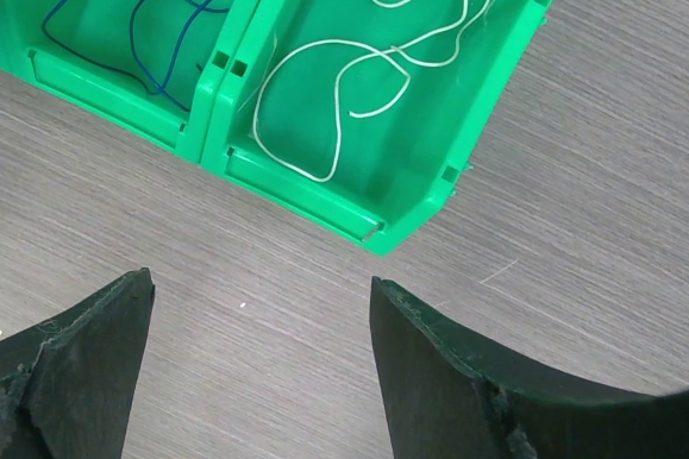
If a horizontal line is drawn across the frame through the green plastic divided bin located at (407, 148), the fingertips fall below it.
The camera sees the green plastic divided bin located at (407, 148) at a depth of 0.30 m.
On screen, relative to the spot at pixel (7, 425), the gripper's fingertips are higher.
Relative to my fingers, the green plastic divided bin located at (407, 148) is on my right.
